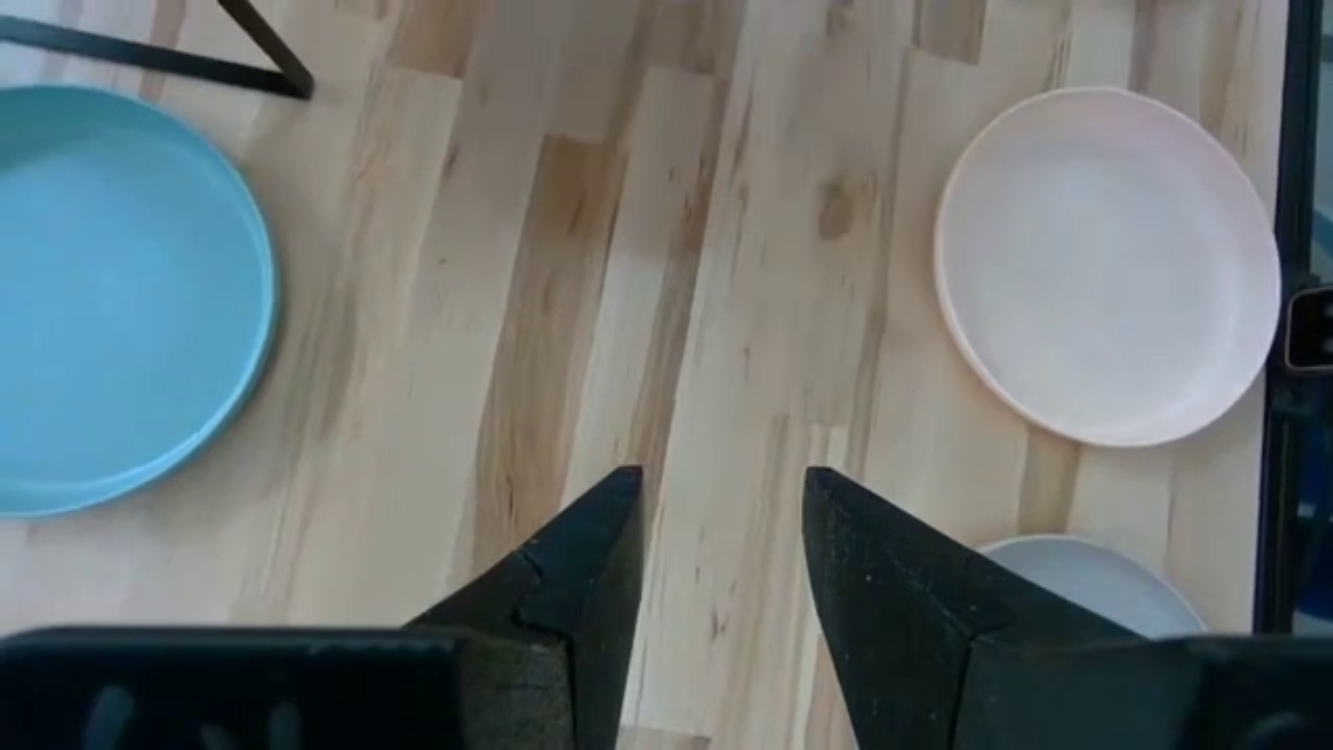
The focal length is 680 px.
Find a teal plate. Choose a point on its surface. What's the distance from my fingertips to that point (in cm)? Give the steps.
Where the fingertips would meet: at (733, 498), depth ≈ 11.0 cm
Teal plate: at (136, 251), depth ≈ 30.5 cm
Ahead = object depth − fingertip depth = 30.5 − 11.0 = 19.5 cm
Right of the fingertips ≈ -25.5 cm
Down from the fingertips ≈ -7.8 cm
Total distance = √(ahead² + right² + down²) = √(19.5² + (-25.5)² + (-7.8)²) = 33.0 cm
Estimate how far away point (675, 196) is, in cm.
33.9
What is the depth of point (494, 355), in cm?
32.0
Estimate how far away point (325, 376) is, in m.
0.310
